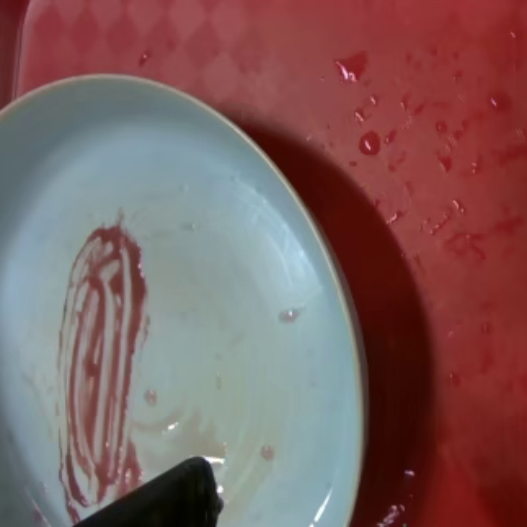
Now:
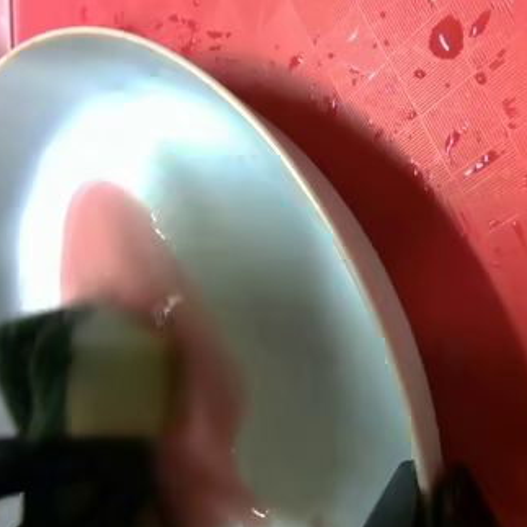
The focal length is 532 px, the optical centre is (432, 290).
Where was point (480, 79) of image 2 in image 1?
[391, 168]
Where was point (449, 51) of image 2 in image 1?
[371, 151]
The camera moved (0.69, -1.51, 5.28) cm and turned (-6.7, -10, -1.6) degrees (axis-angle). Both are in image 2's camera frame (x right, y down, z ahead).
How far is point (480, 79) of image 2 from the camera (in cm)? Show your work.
Same point in image 1: (391, 168)
Lens distortion: small
Corrected for the turn = (391, 168) rotated by (6.7, 10, 1.6) degrees = (489, 100)
Disparity in y = 100 - 79 = 21 px
Pixels from centre = 100 - 290 = -190 px
Depth = (focal length · move down - pixels from centre · move ahead) / disparity = (532 · (-1.51) - (-190) · 5.28) / 21 = (-803.32 - (-1003.2)) / 21 = 199.88 / 21 = 9.5 cm
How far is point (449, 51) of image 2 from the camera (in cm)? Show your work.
Same point in image 1: (371, 151)
Lens distortion: small
Corrected for the turn = (371, 151) rotated by (6.7, 10, 1.6) degrees = (469, 82)
Disparity in y = 82 - 51 = 31 px
Pixels from centre = 82 - 290 = -208 px
Depth = (focal length · move down - pixels from centre · move ahead) / disparity = (532 · (-1.51) - (-208) · 5.28) / 31 = (-803.32 - (-1098.24)) / 31 = 294.92 / 31 = 9.5 cm
